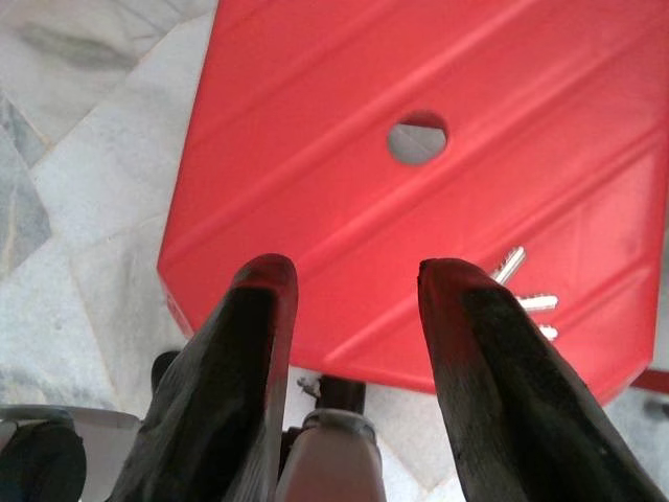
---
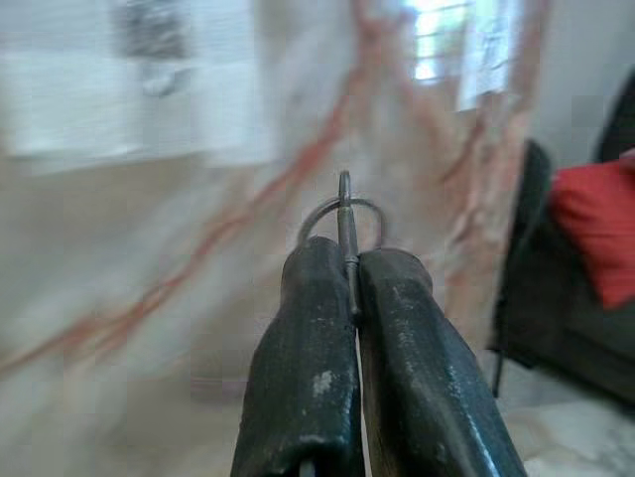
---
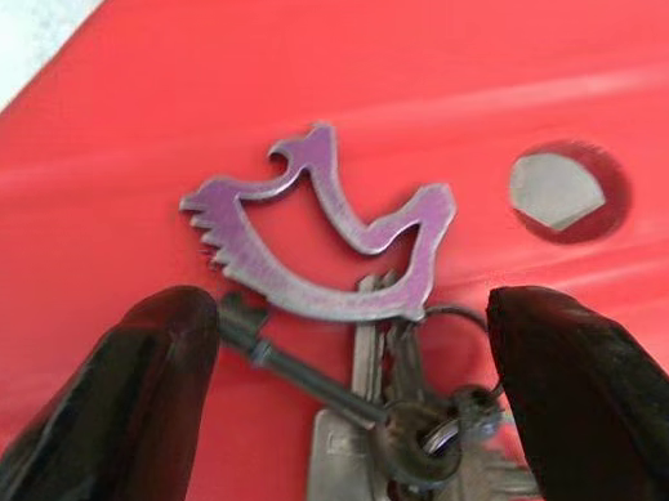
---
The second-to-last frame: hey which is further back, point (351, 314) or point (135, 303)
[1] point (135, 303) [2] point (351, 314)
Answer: 1
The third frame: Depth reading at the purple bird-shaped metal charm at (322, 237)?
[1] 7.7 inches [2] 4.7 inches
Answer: 2
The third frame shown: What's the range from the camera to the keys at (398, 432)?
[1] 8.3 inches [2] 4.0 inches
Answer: 2
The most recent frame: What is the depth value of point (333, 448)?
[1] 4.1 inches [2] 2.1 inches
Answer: 1
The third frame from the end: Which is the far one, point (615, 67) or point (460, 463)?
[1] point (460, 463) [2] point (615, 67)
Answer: 2
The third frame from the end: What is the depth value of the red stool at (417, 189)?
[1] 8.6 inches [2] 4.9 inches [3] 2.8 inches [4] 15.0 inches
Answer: 1
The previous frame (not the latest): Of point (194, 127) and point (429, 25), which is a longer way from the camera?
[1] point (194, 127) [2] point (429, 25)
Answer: 2
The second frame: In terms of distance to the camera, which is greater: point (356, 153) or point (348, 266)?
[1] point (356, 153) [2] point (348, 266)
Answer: 1
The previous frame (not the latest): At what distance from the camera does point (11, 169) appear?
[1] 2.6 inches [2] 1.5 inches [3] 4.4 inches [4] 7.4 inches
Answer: 3
